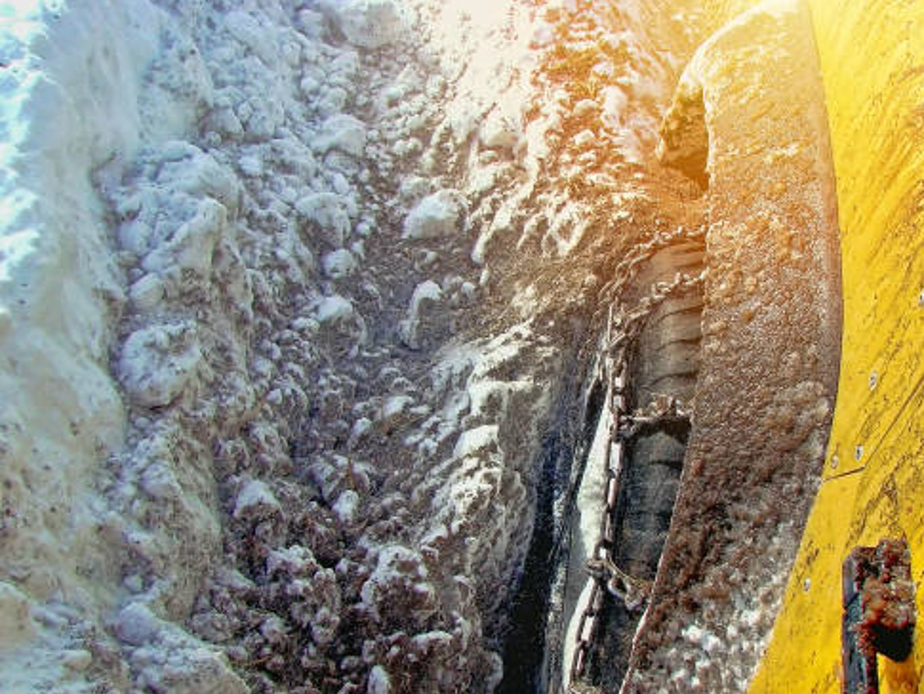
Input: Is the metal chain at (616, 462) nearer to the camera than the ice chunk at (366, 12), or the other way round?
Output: the metal chain
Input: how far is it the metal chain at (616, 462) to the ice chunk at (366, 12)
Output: ~52.0 inches
